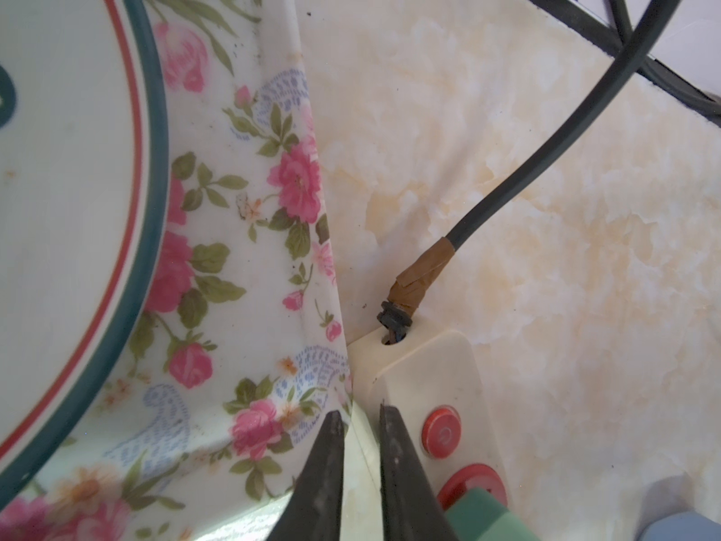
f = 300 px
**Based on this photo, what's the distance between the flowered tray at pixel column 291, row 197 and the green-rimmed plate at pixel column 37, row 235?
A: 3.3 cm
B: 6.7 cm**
B: 6.7 cm

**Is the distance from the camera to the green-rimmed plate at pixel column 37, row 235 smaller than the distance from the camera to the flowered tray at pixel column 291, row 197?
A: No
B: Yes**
B: Yes

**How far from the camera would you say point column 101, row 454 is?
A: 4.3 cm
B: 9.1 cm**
B: 9.1 cm

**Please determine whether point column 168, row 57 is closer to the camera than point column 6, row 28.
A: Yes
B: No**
B: No

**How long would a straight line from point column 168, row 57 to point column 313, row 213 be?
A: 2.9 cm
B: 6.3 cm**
B: 6.3 cm

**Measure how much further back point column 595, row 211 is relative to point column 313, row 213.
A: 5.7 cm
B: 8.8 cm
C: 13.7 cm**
B: 8.8 cm

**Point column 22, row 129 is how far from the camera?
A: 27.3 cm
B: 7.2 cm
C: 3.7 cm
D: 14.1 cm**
B: 7.2 cm

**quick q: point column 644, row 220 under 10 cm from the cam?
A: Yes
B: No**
B: No

